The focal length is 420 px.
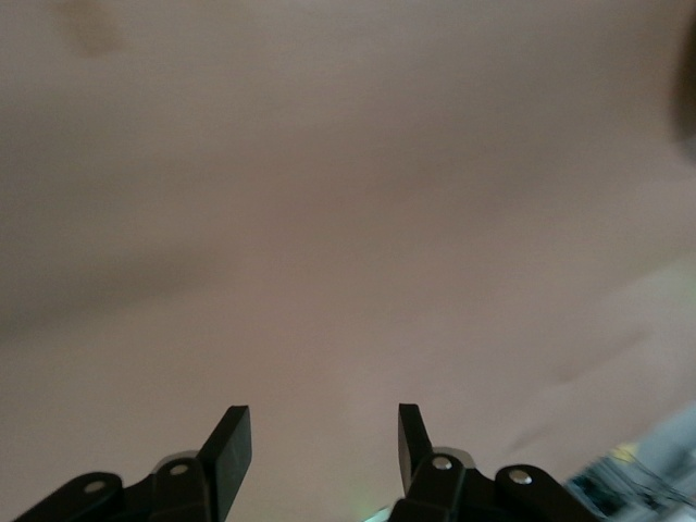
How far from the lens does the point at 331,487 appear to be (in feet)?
1.746

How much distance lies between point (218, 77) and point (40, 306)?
0.205 meters

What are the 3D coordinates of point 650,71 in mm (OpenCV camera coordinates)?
(311, -202, 434)

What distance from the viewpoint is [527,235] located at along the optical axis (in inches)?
18.51

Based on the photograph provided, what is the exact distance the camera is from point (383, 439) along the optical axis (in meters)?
0.532

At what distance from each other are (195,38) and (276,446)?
39.4cm

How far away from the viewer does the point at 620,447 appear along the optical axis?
2.853 feet

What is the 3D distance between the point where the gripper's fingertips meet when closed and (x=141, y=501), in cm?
7.1

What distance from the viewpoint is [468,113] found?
371 millimetres

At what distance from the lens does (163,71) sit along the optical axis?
26.7 centimetres

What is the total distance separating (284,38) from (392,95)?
0.094m

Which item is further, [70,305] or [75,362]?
[75,362]

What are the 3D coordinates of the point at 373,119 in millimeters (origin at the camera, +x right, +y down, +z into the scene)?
(18, -118, 338)

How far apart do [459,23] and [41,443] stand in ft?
1.580

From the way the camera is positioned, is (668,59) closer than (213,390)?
No

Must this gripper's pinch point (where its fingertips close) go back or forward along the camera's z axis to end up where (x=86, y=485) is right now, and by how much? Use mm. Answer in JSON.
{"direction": "back", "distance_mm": 60}

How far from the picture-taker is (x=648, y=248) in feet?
1.906

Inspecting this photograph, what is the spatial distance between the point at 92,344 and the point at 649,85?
0.587 metres

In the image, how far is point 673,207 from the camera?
0.560 meters

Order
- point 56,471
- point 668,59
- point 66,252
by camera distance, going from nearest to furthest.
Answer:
1. point 66,252
2. point 56,471
3. point 668,59

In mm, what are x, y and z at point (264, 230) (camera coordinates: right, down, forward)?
(-70, -29, 343)

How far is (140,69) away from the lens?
26.1cm

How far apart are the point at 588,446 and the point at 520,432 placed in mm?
248

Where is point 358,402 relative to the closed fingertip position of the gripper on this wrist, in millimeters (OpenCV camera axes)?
(18, 95, 317)

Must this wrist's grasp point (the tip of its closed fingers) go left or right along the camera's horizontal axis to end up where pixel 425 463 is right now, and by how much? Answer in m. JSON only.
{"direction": "right", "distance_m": 0.030}

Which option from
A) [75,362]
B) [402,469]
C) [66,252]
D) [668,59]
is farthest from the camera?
[668,59]

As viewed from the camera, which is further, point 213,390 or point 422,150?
point 213,390
